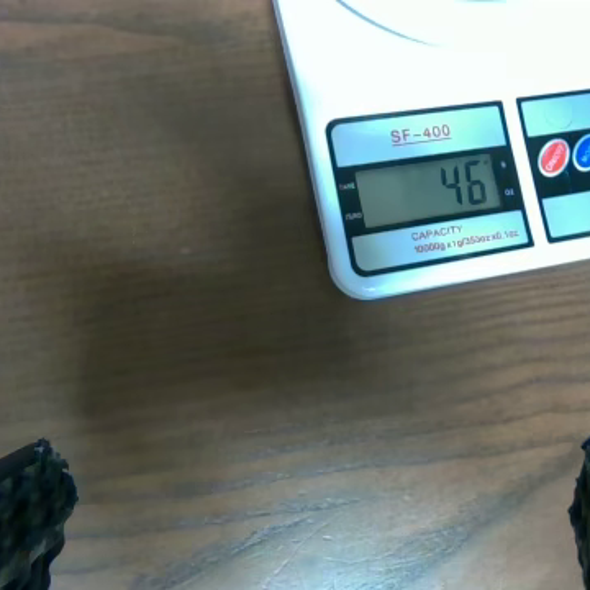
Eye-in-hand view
Q1. how much do we translate the arm in the plane normal to the approach direction to target the display located at column 444, row 187
A1. 4.2 centimeters to the right, then 2.3 centimeters up.

Q2. Relative to the gripper, is the red button located at column 554, row 158 on the left? Return a boolean.
A2. False

Q3. Compute the distance between the fingertips and the scale located at column 503, row 149.
A3. 14.7 centimeters.

Q4. Moving forward 20 centimeters along where it's aimed, does the hand stay short of the display located at column 444, row 187? Return a boolean.
A4. False

